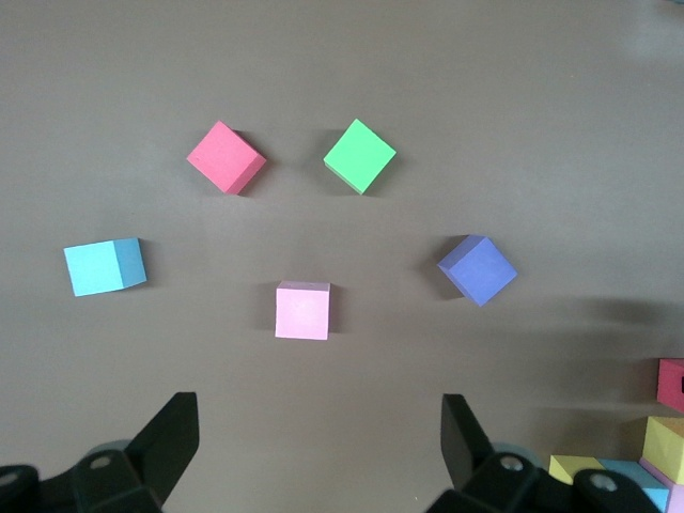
> Range to the green block located at <360, 155> (centimetres)?
47.3
> Would you say the green block located at <360, 155> is wider than 9 cm? Return a boolean.
False
